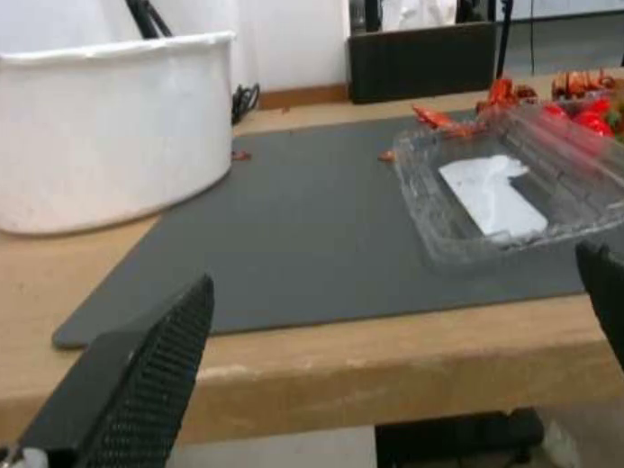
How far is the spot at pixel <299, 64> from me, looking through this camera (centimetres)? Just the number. 73.0
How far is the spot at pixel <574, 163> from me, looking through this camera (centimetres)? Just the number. 24.8
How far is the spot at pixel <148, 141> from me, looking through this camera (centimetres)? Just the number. 30.8
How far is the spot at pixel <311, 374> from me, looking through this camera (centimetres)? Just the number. 15.3
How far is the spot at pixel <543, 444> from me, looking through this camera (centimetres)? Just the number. 116.2
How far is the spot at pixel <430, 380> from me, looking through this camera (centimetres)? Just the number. 14.8
